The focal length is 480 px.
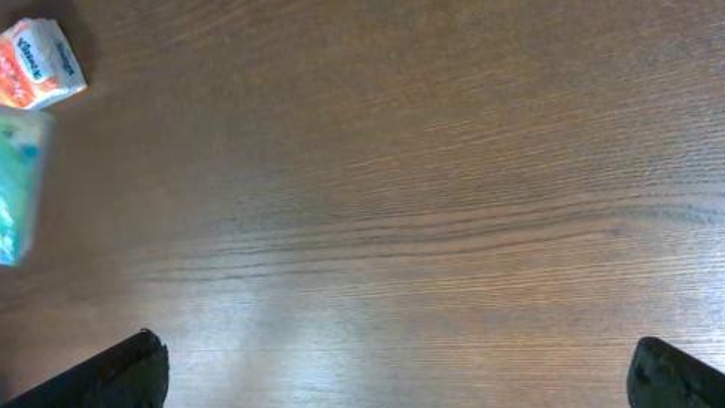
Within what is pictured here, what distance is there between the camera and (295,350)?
1.306ft

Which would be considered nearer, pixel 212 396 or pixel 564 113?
pixel 564 113

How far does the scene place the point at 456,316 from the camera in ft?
1.06

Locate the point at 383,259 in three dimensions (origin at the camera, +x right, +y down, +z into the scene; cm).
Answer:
(1.5, 3.8, 33.0)

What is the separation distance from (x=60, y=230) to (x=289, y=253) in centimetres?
24.6

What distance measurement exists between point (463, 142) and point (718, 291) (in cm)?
16.0

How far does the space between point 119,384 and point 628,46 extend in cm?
24.6

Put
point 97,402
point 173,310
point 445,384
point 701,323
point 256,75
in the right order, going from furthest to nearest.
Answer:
point 173,310, point 445,384, point 256,75, point 701,323, point 97,402

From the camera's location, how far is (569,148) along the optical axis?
0.25 m

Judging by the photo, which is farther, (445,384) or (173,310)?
(173,310)

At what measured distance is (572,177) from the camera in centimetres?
25.8

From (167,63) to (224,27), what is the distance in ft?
0.19

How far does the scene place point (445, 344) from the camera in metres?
0.34

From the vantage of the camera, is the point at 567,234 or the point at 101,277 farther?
the point at 101,277

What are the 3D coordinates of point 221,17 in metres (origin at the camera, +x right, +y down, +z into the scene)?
(-0.090, -0.120, 0.310)

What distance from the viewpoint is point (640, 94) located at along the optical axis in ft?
0.75

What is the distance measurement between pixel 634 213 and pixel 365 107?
16.4 cm

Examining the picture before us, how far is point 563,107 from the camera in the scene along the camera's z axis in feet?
0.81

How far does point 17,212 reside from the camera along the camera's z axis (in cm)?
23.9

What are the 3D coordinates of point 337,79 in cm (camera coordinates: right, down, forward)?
(-1.5, -7.6, 29.4)

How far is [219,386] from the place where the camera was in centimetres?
45.5

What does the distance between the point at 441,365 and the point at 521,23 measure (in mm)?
234

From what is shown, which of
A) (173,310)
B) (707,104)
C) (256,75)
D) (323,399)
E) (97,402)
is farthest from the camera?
(173,310)
